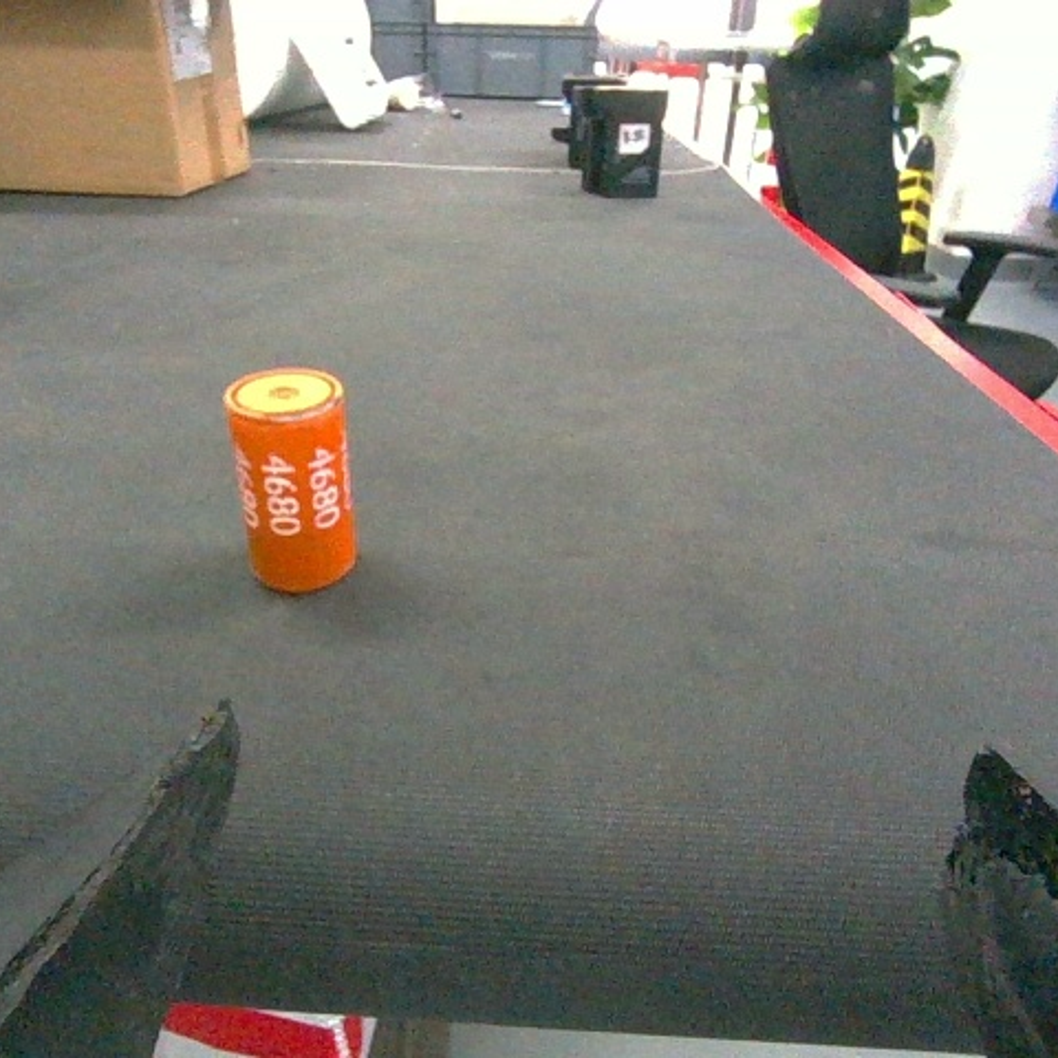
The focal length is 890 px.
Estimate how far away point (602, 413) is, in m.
0.550
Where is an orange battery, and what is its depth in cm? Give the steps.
Position in the image: (287, 408)
Endpoints: (281, 368), (303, 592)
Apparent size = sqrt((303 - 281)^2 + (592 - 368)^2) = 225 px
True size ≈ 9.1 cm
Depth = focal length * true size / apparent size = 890 * 9.1 / 225 = 36.0 cm
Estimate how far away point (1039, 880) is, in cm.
8.1
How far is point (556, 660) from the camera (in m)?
0.336
